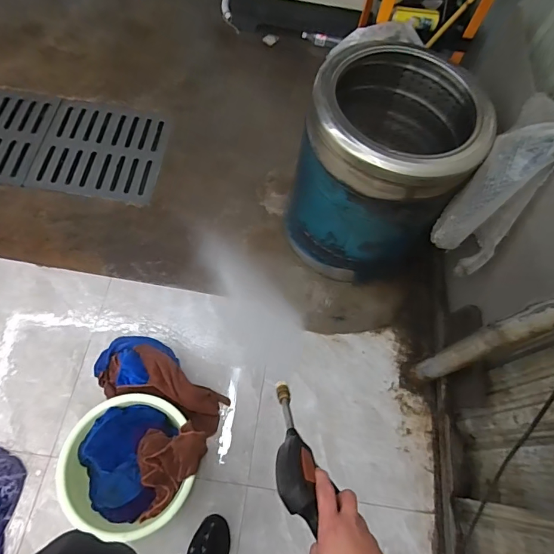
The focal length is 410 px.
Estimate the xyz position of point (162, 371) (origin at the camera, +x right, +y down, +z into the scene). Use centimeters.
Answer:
(-34.9, 28.6, 123.2)

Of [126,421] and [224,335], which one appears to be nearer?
[126,421]

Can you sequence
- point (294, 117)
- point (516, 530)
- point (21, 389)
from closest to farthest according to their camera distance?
point (516, 530) → point (21, 389) → point (294, 117)

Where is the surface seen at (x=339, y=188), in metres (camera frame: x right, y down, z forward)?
(0.170, -0.240, 1.105)

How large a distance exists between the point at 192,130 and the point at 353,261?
3.237 ft

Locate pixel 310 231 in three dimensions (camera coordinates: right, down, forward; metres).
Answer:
(0.110, -0.146, 1.316)

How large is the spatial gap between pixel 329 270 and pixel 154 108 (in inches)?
43.60

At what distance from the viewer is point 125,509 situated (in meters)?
1.082

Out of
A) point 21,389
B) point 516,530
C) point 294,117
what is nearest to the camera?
point 516,530

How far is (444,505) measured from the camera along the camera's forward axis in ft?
3.920

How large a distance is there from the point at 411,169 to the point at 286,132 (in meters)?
0.906

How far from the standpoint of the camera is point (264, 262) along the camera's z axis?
150.4 cm

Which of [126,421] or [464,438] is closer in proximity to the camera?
[126,421]

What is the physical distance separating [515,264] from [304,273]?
0.666 m

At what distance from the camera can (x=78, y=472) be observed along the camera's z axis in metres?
1.097

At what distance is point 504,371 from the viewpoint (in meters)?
1.118

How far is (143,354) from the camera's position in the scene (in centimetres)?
124.4

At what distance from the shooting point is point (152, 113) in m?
1.813

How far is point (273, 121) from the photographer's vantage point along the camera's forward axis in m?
1.814

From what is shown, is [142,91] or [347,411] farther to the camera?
[142,91]

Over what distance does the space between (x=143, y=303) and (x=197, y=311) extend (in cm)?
18.5

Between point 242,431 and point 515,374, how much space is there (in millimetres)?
806

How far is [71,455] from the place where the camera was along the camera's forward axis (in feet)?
3.577
